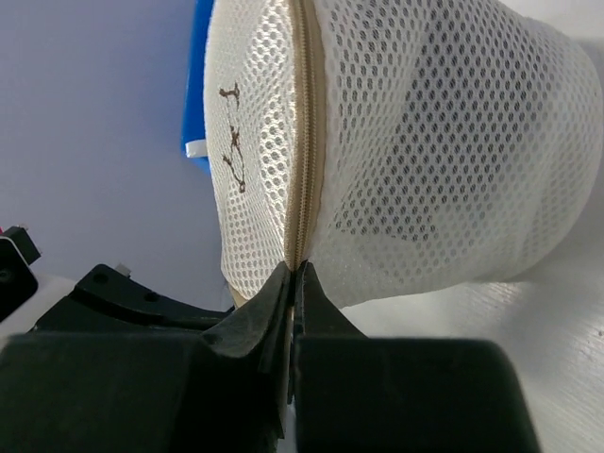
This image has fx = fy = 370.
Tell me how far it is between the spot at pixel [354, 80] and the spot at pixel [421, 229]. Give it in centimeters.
6.6 centimeters
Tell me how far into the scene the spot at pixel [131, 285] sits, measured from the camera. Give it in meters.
0.220 meters
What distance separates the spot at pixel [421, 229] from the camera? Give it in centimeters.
15.1 centimeters
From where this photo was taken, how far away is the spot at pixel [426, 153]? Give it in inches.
5.5 inches
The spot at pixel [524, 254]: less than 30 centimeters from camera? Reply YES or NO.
YES
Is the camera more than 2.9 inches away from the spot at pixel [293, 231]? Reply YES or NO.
YES
